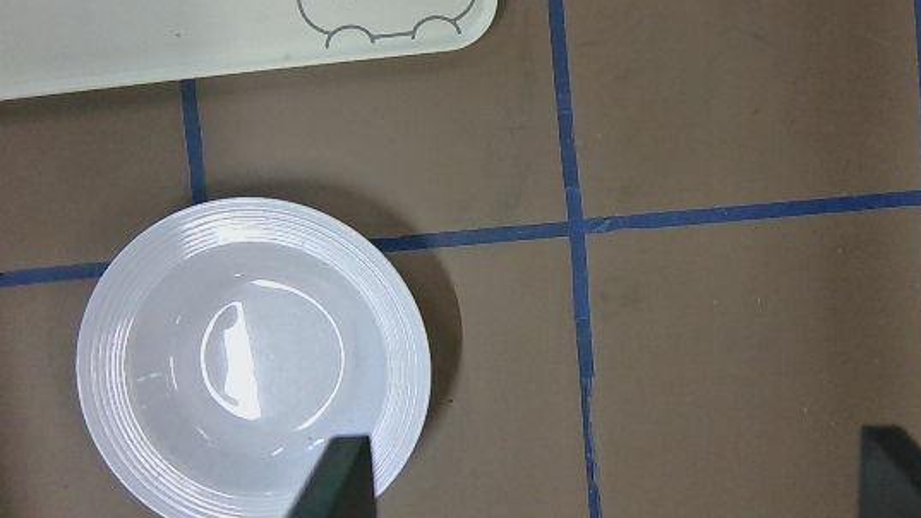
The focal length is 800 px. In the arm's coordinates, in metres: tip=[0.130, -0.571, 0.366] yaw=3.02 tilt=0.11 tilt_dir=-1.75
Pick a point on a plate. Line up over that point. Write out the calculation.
Plate: at (252, 333)
Where the gripper would land: (569, 245)
Offset right in the image ≈ -0.211 m
Offset up in the image ≈ -0.054 m
Image right, in the arm's axes = (cos(yaw), sin(yaw)) = (cos(3.02), sin(3.02)) = (-0.993, 0.121)
Image up, in the arm's axes = (-sin(yaw), cos(yaw)) = (-0.121, -0.993)
Move = offset right × image right + offset up × image up = -0.211 × (-0.993, 0.121) + (-0.054) × (-0.121, -0.993) = (0.216, 0.028) m
Target = tip + move = (0.130, -0.571) + (0.216, 0.028) = (0.346, -0.543) m
Distance to move = √(0.216² + 0.028²) = 0.218 m
Lined up already (within 0.02 m)? 0.218 ≥ 0.02, so no
